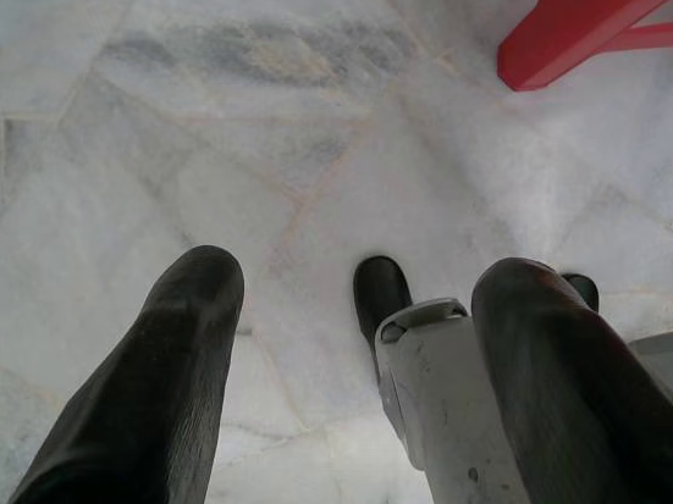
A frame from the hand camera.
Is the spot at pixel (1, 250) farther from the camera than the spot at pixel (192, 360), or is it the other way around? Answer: spot at pixel (1, 250)
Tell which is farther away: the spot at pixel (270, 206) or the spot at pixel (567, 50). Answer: spot at pixel (270, 206)
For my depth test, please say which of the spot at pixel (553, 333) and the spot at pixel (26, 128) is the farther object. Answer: spot at pixel (26, 128)
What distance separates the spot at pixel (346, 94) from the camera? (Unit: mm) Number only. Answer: 636
